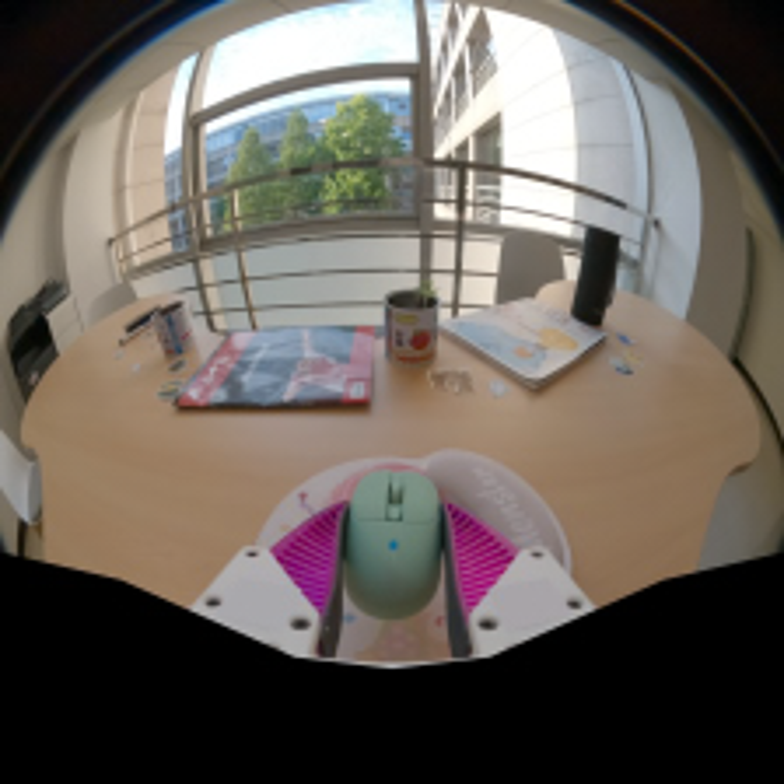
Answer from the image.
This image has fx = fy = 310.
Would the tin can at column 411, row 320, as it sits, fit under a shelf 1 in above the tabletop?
no
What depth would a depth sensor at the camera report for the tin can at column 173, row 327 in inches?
17.2 in
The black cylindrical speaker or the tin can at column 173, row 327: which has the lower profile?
the tin can
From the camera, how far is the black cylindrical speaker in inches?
19.1 in
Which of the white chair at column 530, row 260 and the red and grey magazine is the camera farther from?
the white chair
